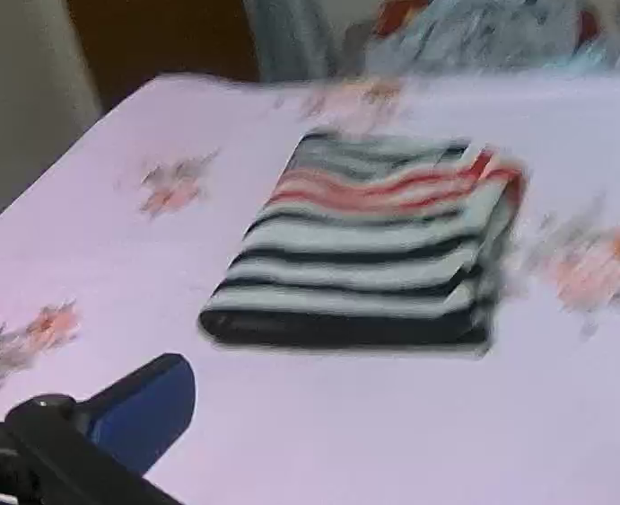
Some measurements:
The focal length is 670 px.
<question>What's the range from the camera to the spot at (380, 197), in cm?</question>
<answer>about 60 centimetres</answer>
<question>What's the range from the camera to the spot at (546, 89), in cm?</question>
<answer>about 76 centimetres</answer>
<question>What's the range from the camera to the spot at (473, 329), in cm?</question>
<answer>about 46 centimetres</answer>
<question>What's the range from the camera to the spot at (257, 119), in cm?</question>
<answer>about 89 centimetres</answer>
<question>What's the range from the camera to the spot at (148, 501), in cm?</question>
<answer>about 7 centimetres</answer>
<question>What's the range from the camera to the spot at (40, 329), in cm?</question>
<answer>about 61 centimetres</answer>
